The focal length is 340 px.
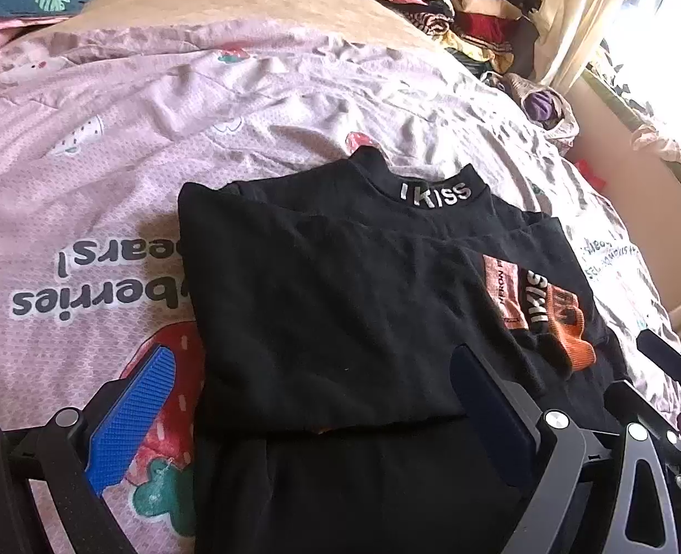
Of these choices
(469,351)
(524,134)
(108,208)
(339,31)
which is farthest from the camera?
(339,31)

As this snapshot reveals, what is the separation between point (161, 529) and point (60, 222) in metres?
0.202

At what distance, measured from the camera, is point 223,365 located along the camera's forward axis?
152 mm

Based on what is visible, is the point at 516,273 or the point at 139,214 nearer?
the point at 139,214

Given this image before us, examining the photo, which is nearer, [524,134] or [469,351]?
[469,351]

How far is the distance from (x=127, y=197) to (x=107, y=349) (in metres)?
0.111

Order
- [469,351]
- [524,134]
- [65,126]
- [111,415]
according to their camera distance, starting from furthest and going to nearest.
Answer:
1. [524,134]
2. [65,126]
3. [469,351]
4. [111,415]

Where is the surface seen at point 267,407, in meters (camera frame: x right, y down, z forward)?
(-0.032, 0.060, 0.146)

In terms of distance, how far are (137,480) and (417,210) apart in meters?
0.280

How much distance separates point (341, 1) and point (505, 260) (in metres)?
1.131

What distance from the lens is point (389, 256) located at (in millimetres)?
228

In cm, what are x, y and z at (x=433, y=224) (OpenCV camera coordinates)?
(7.9, -4.3, 28.1)

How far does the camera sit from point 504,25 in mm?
1277

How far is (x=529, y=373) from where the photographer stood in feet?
0.705

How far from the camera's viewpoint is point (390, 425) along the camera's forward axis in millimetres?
177

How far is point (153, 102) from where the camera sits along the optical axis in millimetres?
264

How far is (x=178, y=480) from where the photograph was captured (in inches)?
5.17

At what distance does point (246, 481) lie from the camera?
130 millimetres

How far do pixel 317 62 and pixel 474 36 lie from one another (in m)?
1.391

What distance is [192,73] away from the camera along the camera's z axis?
31.3cm

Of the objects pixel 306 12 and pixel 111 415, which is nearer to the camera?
pixel 111 415

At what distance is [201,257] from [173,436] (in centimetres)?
10.0

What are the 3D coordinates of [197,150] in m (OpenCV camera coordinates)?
(-0.117, -0.104, 0.250)
